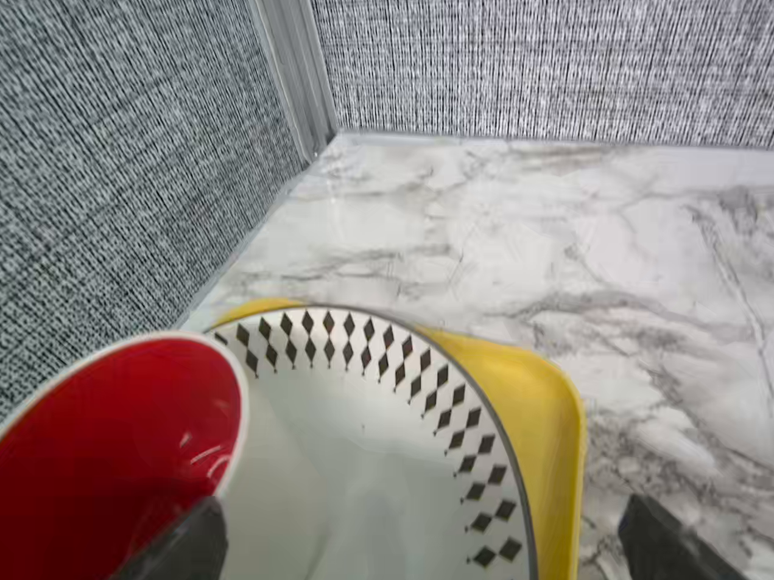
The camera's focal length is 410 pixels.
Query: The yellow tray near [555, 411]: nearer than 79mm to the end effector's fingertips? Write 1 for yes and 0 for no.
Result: 0
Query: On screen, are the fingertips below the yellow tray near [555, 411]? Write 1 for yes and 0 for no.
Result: 1.
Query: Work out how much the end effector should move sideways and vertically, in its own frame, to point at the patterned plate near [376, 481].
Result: You'd move 18mm to the left and 65mm down.
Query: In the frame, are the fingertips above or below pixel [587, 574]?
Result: In the frame, the fingertips are above pixel [587, 574].
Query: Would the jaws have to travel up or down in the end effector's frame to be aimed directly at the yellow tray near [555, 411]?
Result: It's down in the gripper's frame.
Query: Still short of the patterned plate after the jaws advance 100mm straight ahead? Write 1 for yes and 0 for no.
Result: 0
